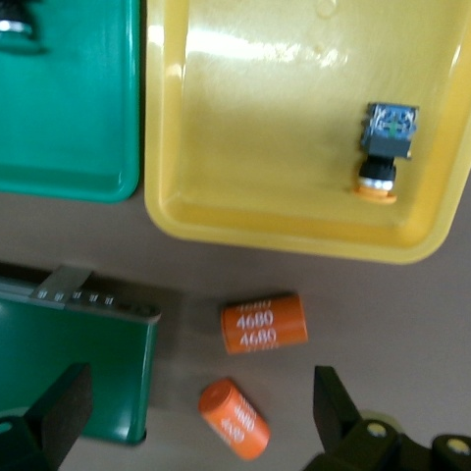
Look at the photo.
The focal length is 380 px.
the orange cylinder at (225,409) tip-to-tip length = 94 mm
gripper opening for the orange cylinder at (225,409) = 46 mm
